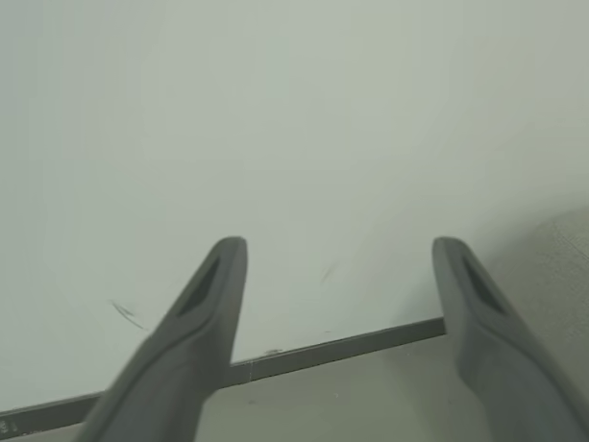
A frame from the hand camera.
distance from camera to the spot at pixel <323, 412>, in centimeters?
66.5

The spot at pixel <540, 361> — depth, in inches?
2.8

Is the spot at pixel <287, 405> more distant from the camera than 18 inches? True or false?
True

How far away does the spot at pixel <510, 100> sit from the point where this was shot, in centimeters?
55.1

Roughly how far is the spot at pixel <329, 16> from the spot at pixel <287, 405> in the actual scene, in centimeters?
50.6

